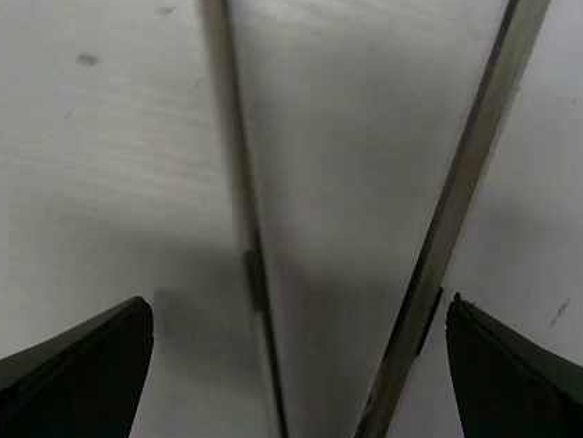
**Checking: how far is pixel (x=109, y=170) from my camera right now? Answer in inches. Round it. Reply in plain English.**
The estimated depth of pixel (x=109, y=170) from the camera is 6 inches.

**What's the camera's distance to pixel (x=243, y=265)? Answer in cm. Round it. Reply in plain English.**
The z-distance from the camera to pixel (x=243, y=265) is 15 centimetres.

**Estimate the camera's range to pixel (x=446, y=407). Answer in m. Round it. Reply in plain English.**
From the lens, pixel (x=446, y=407) is about 0.16 metres away.

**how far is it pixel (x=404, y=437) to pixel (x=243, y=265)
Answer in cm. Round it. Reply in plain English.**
distance from pixel (x=404, y=437) to pixel (x=243, y=265) is roughly 8 centimetres

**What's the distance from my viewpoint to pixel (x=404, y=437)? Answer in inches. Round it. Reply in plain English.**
Along the camera's viewing axis, pixel (x=404, y=437) is 7 inches out.

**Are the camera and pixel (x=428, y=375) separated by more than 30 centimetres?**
No.

